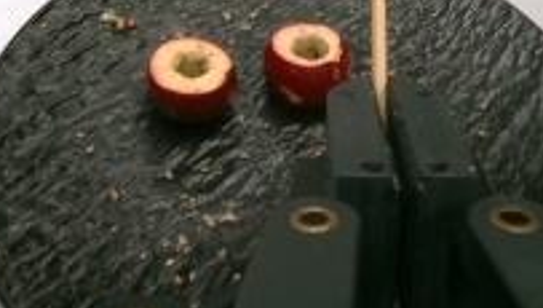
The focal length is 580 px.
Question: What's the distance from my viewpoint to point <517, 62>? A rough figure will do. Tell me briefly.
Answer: Roughly 22 cm from the viewpoint.

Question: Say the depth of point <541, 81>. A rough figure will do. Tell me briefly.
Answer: 21 cm, roughly.

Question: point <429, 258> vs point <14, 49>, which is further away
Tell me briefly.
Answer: Point <14, 49> is further away.

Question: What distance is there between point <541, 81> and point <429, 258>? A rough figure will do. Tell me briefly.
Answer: That's roughly 16 cm.

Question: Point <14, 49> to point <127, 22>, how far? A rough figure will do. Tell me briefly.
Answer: Approximately 4 cm.

